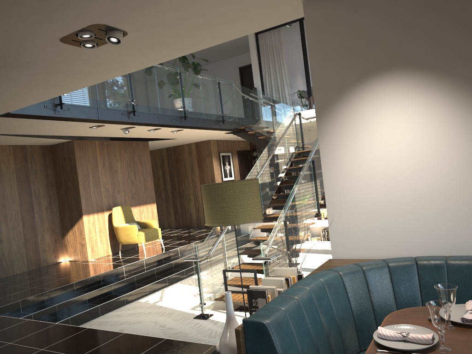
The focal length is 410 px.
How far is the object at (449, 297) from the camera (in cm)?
190.0
